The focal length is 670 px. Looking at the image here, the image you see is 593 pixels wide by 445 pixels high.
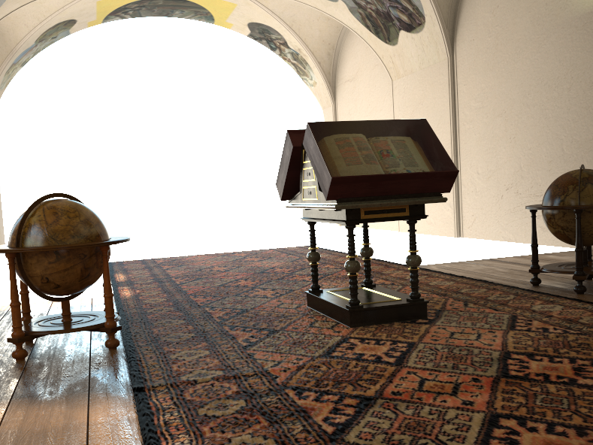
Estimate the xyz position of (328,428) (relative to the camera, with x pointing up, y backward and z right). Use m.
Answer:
(-1.13, -3.62, 0.18)

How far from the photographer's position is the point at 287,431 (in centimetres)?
361

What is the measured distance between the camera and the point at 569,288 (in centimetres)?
785

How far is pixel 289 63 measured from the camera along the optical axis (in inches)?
948

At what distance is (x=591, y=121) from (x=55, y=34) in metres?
16.4

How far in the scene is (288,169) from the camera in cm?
709

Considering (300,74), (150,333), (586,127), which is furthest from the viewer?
(300,74)

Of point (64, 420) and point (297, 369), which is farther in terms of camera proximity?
point (297, 369)

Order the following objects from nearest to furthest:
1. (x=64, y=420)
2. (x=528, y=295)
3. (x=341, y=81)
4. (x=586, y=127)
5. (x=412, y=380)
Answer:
(x=64, y=420) → (x=412, y=380) → (x=528, y=295) → (x=586, y=127) → (x=341, y=81)

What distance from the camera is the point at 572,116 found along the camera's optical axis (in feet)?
39.1

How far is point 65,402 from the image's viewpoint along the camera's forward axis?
175 inches

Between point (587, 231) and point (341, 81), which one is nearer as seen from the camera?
point (587, 231)

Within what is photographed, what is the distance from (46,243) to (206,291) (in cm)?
357

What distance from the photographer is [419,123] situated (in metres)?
6.62

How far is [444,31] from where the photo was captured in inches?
606

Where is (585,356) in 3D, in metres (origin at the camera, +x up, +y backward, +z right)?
(-0.96, -4.78, 2.08)

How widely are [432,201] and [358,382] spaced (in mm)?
2344

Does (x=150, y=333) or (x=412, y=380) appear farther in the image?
(x=150, y=333)

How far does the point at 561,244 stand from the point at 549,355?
26.8ft

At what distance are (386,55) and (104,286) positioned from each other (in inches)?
548

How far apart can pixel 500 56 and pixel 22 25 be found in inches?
523

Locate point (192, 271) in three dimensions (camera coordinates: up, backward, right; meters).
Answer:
(-0.86, -11.59, -1.82)

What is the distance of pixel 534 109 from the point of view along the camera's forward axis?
1292cm
